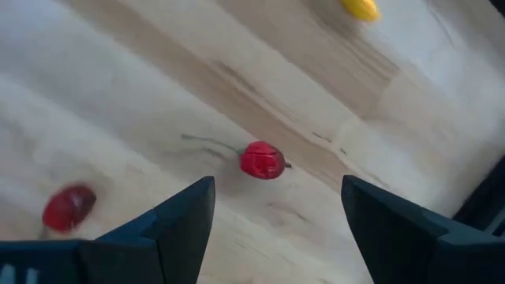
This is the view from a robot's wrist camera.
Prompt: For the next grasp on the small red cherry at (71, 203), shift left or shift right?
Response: My answer: left.

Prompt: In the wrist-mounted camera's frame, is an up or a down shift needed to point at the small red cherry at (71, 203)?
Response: Down from the camera's view.

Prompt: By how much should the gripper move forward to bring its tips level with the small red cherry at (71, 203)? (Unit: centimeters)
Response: Roughly 0.9 cm ahead of the tips.

